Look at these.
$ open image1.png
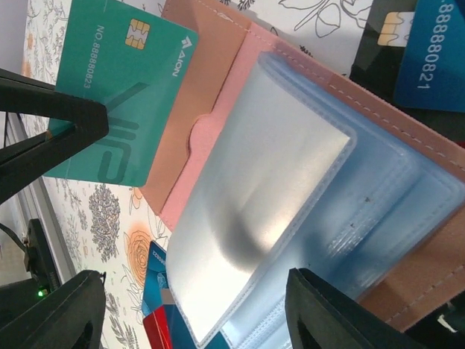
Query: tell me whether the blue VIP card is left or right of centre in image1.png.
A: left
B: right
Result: A: left
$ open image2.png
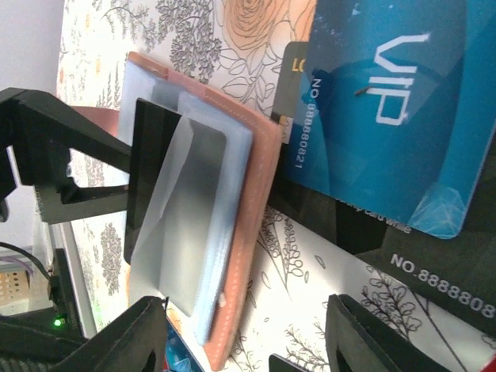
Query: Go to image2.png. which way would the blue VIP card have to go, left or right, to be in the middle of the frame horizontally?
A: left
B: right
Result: A: left
